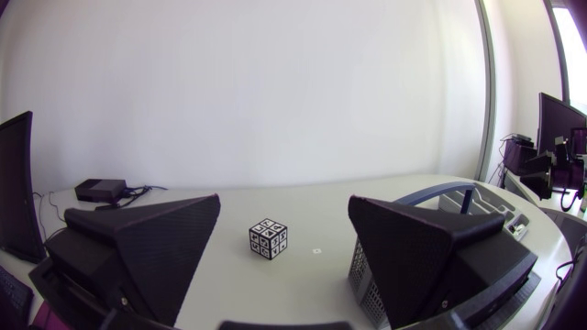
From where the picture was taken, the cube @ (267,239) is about 39.5 cm away.
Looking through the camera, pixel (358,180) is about 85.5 cm away.
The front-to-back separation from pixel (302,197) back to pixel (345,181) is 14.5 cm.
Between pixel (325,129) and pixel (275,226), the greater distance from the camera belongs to pixel (325,129).
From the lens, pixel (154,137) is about 68.5 cm away.
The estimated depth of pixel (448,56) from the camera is 78.6 cm.
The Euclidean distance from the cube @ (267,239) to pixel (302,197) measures 32.1 cm.
